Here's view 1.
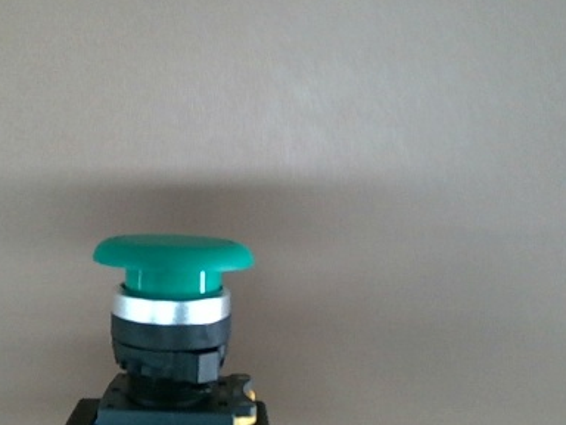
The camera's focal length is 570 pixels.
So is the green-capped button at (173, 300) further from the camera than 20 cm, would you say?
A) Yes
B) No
B)

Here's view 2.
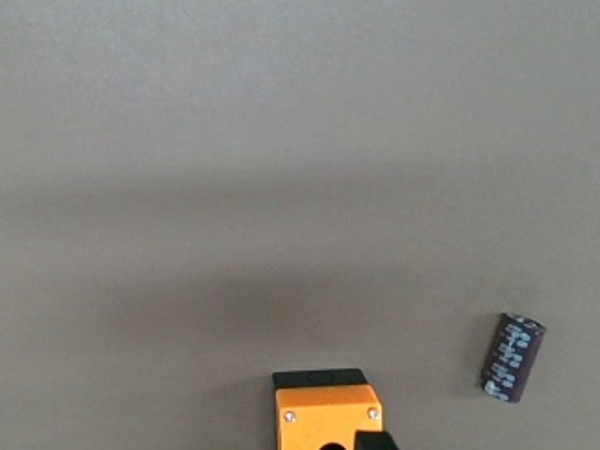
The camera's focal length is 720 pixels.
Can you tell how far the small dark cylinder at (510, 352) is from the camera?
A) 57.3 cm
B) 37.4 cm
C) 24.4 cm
A)

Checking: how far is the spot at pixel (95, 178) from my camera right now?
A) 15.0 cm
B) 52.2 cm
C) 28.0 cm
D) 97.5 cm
B)

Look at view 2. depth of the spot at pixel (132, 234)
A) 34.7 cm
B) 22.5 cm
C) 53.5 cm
C)

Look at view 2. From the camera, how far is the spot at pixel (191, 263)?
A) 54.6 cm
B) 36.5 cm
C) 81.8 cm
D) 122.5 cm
A)

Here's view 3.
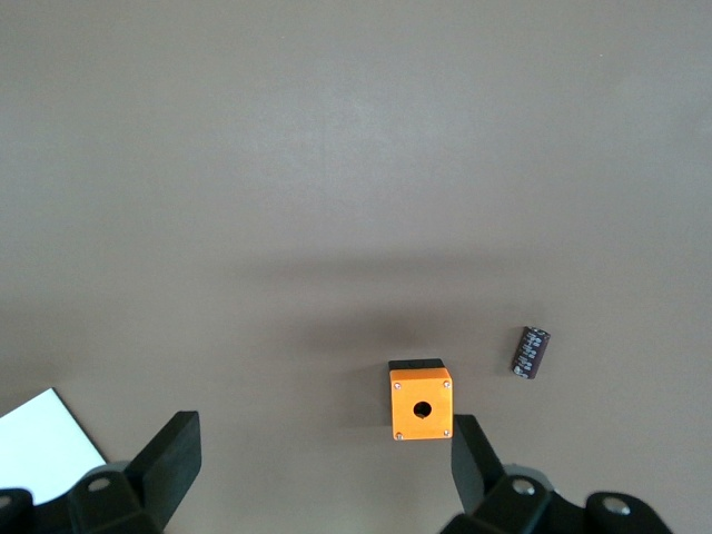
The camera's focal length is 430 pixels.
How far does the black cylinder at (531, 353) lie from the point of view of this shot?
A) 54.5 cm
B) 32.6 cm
A)

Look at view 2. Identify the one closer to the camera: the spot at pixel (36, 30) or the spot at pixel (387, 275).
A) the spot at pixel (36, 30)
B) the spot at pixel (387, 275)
A)

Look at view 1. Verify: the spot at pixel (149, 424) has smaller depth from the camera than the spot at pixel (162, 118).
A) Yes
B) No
A)

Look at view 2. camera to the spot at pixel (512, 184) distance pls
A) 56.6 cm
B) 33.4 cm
A)

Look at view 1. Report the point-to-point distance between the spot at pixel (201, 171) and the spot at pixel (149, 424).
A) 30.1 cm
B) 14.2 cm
B)

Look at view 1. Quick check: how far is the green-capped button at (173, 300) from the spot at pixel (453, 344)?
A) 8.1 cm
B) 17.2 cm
B)

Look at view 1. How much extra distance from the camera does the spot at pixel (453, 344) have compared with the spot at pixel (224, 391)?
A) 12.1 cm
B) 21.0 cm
A)

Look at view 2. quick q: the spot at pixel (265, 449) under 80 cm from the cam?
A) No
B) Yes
B)

